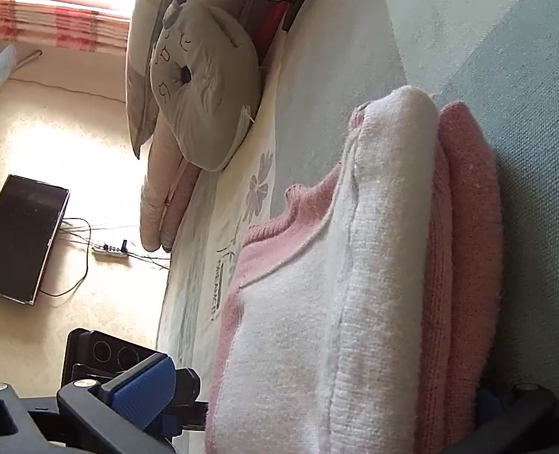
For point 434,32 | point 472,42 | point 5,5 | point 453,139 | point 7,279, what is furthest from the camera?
point 5,5

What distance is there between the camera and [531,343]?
0.370 ft

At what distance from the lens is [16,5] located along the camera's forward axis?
7.128ft

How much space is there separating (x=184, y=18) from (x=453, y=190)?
759mm

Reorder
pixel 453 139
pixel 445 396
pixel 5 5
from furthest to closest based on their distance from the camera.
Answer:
pixel 5 5 → pixel 453 139 → pixel 445 396

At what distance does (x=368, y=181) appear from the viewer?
120 millimetres

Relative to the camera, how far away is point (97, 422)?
0.070 meters

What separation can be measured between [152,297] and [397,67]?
6.958 ft

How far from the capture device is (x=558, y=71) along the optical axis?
0.408ft

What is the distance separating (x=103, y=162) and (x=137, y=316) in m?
1.054

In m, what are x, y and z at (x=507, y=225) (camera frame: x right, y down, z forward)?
(0.086, -0.002, 0.139)

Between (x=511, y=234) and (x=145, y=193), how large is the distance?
4.534 ft

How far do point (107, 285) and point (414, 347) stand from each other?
224.7 cm

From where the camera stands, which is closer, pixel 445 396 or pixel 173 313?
pixel 445 396

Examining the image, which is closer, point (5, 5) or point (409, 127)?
point (409, 127)

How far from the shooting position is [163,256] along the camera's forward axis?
2294mm

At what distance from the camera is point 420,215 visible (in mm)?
108

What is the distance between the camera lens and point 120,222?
2317 mm

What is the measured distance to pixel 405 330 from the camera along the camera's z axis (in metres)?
0.100

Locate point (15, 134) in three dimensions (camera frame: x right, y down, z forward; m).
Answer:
(-1.781, -0.660, 2.321)

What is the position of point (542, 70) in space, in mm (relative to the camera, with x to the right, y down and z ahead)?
(104, -67, 133)

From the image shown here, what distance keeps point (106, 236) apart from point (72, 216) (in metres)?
0.255

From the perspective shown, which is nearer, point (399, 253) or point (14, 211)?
point (399, 253)
